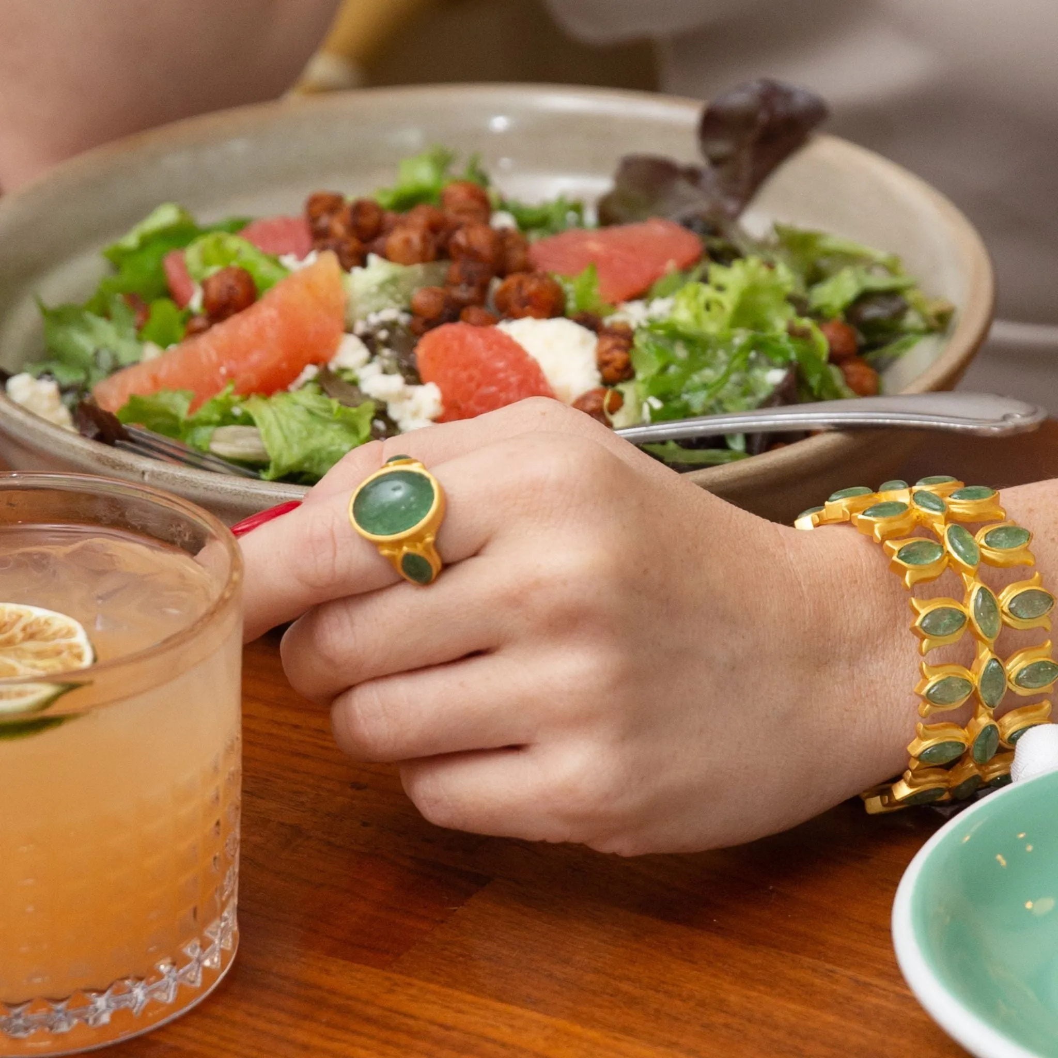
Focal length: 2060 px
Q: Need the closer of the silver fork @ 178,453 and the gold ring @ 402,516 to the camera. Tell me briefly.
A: Looks like the gold ring.
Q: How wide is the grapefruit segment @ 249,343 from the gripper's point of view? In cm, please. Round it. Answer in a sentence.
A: I'd put it at 2 centimeters.
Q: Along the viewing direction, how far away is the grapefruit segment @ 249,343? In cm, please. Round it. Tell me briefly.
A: Close to 44 centimeters.
